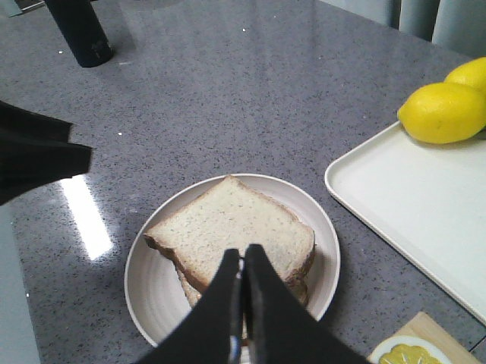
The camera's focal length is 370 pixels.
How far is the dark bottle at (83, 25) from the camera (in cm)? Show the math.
True size ≈ 6.7 cm
Opposite edges: (64, 36), (97, 18)
Apparent size = √((97 − 64)² + (36 − 18)²) = 38 px
Distance = focal length × true size ÷ apparent size = 370 × 6.7 ÷ 38 = 65.2 cm
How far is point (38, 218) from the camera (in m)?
0.454
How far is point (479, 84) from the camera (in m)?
0.407
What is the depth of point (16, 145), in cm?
24.4
